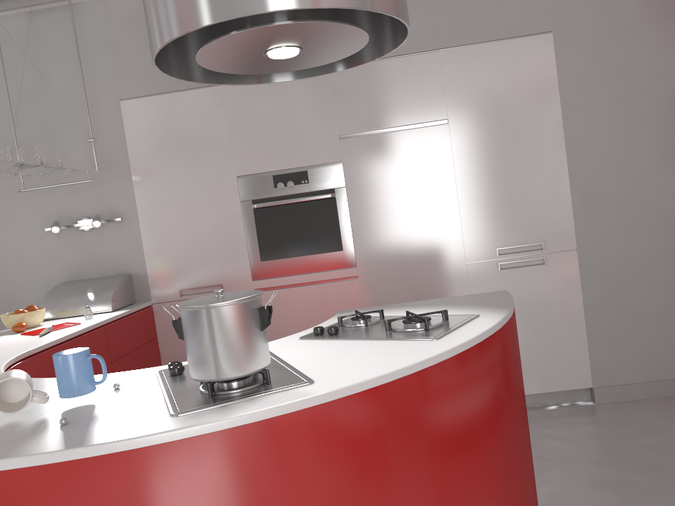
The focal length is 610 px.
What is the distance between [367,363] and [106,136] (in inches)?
104

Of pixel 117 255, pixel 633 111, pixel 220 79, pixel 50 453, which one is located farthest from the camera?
pixel 117 255

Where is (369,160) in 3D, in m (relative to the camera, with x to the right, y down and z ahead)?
(0.18, -0.51, 3.38)

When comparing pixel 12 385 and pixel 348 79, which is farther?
pixel 348 79

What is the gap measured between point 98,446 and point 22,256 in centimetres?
286

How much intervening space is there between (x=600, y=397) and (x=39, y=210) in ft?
11.0

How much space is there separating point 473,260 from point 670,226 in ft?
3.46

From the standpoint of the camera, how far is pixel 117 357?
9.92 feet

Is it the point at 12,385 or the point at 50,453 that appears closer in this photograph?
the point at 50,453

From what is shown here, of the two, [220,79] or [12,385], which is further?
[220,79]

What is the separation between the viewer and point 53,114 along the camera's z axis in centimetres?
350

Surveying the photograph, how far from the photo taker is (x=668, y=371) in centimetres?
333

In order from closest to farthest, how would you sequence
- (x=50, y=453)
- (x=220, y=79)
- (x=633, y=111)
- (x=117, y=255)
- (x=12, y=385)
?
(x=50, y=453)
(x=12, y=385)
(x=220, y=79)
(x=633, y=111)
(x=117, y=255)

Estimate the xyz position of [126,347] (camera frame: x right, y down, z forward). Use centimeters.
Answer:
(-108, 48, 314)

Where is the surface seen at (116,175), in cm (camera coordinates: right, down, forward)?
(-126, -44, 349)

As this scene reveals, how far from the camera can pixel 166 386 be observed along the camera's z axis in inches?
56.3

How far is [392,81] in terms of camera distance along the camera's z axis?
3.33 meters

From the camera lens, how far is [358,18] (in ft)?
5.82

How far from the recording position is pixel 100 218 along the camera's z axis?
3521 mm

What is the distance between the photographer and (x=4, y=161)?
8.13 ft

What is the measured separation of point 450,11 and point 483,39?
0.76ft

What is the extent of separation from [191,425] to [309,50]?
972 millimetres

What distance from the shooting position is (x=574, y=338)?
3.36 m
